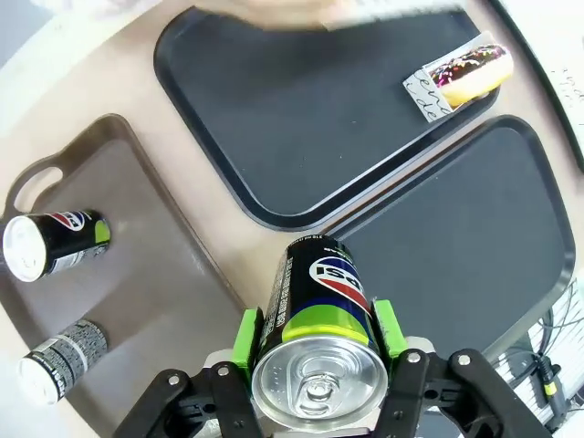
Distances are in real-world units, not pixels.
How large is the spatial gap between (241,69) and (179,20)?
9.3 centimetres

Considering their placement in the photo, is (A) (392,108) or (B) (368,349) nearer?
(B) (368,349)

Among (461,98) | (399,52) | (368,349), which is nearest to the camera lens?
(368,349)

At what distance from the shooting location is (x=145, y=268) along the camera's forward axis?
12.47 inches

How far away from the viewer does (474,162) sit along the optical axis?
1.074 feet

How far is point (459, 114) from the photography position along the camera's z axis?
0.318 m

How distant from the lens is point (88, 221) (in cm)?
26.7

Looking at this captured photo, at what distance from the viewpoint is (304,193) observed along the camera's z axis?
12.56 inches

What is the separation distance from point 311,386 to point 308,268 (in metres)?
0.054

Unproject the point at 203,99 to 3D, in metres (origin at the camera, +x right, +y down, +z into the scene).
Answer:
(-0.095, -0.135, 0.298)

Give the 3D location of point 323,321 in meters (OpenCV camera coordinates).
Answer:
(0.008, 0.028, 0.106)

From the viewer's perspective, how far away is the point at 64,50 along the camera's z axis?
274mm

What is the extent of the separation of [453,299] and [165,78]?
1.295 ft

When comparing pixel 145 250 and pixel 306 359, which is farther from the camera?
pixel 145 250

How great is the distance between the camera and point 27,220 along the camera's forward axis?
19.0 cm

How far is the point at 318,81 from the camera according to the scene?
30.4cm

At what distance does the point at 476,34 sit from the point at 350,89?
0.189 m

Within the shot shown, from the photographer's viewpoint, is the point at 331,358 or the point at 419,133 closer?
the point at 331,358

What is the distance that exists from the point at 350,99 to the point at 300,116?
0.177ft

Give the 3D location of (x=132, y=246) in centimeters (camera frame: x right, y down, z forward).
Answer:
(-17.2, 1.2, 31.3)

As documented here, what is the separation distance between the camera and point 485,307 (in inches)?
13.96

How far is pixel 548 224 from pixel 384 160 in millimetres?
252

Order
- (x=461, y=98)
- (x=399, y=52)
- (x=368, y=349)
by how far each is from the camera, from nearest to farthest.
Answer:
(x=368, y=349) → (x=461, y=98) → (x=399, y=52)
